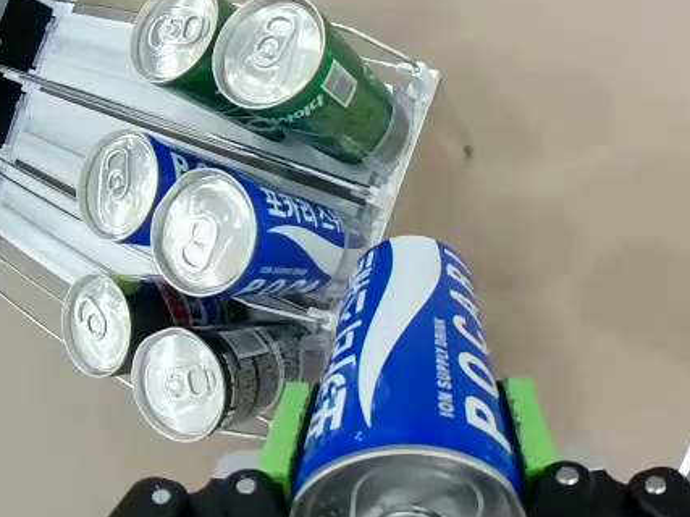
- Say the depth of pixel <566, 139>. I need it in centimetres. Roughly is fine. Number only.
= 32
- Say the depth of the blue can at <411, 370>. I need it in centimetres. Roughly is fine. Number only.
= 12
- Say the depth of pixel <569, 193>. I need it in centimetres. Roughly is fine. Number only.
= 32
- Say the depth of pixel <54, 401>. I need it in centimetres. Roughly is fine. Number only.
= 45
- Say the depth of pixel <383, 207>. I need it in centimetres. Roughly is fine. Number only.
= 35
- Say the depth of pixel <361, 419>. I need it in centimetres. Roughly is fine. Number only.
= 11
